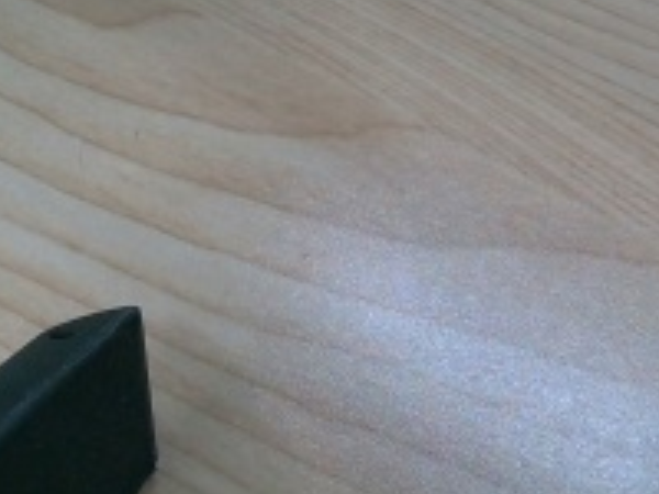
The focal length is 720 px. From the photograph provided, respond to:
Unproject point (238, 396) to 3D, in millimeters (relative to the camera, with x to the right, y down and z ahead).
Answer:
(-16, 27, 128)

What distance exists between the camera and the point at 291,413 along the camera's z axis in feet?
0.442

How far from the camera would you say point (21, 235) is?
161 millimetres

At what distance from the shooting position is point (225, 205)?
161mm

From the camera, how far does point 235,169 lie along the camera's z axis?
16.6cm

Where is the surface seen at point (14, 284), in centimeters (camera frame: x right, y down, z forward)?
(-6.5, 0.8, 15.4)

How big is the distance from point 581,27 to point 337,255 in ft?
0.295

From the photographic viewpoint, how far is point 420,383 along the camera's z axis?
5.35 inches

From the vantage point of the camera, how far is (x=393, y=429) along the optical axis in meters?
0.131

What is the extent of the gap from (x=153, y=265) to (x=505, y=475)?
0.083 m

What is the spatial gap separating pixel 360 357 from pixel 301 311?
16 mm

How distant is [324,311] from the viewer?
0.146 meters

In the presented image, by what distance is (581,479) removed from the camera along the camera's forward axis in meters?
0.124

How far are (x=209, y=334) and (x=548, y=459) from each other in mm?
68

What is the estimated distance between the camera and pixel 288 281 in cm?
15.0

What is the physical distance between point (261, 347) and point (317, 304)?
14 millimetres

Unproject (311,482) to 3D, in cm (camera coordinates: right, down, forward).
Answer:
(-0.3, 4.3, 12.7)

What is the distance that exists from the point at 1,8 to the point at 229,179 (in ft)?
0.285
